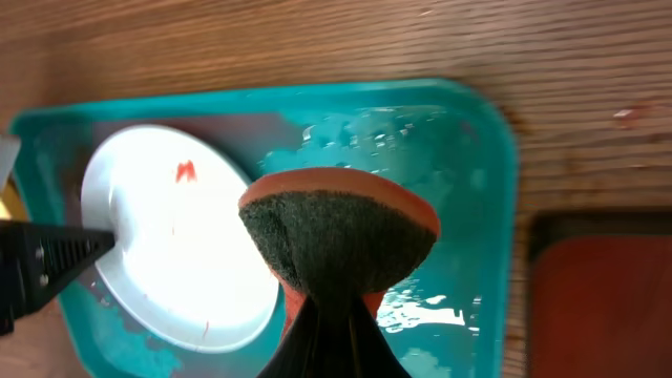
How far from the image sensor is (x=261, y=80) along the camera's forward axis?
0.735 feet

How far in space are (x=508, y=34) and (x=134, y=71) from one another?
254 mm

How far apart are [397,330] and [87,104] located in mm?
300

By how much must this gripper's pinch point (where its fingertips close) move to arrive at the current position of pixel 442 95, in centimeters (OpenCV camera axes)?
(6.1, -8.7, 9.5)

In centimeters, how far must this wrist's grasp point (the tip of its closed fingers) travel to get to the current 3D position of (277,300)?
19.1

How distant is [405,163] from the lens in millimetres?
207

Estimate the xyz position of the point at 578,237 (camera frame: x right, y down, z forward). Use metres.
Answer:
(0.135, 0.028, 0.186)

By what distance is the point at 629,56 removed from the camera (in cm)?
16.0

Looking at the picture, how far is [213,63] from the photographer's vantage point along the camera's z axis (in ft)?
0.761

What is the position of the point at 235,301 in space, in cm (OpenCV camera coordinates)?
(-8.1, 9.6, 28.4)

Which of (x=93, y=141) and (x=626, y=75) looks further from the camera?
(x=93, y=141)

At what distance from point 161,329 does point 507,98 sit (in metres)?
0.341

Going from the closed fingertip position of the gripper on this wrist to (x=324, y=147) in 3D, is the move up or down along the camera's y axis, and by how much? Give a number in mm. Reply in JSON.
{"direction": "up", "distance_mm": 61}

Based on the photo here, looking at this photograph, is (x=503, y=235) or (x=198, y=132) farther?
(x=198, y=132)

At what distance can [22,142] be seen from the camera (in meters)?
0.306

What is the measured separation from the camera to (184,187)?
26.6 cm

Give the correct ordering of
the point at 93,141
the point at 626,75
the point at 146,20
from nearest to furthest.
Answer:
the point at 626,75 < the point at 146,20 < the point at 93,141

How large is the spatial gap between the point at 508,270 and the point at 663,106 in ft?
0.356

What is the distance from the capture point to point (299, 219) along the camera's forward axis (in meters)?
0.091

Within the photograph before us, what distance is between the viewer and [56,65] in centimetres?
28.0

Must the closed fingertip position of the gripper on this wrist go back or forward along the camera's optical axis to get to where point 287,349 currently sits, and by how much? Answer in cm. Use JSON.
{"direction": "back", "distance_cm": 3.2}

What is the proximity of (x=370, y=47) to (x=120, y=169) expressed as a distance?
8.98 inches

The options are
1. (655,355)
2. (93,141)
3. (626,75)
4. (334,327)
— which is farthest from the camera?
(93,141)

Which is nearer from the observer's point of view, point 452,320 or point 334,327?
point 334,327

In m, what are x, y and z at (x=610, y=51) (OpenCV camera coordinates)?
(0.133, -0.065, 0.162)

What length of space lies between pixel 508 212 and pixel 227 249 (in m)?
0.201

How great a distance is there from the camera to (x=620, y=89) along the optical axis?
0.165m
